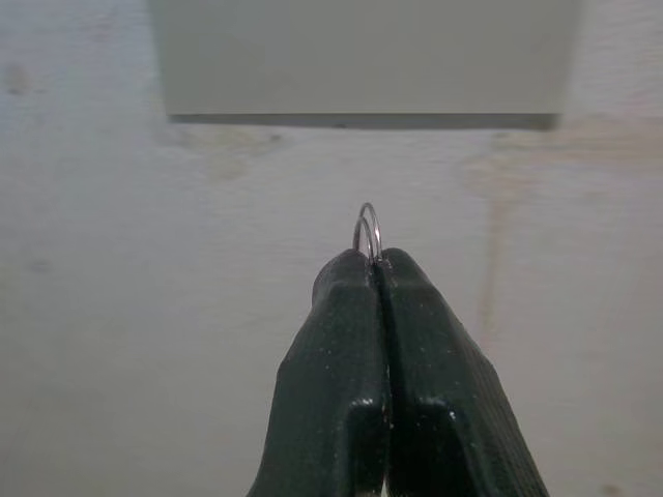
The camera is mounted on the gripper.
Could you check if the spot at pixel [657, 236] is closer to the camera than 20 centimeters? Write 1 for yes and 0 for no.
0
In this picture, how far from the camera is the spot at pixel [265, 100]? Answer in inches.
Depth: 13 inches.
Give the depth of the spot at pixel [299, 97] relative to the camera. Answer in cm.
It's about 32 centimeters away.
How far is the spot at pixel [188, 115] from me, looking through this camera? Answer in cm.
It's roughly 34 centimeters from the lens.
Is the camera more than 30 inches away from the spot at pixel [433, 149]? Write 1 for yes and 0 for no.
0
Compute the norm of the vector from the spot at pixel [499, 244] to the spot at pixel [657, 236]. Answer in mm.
Roughly 112 millimeters.
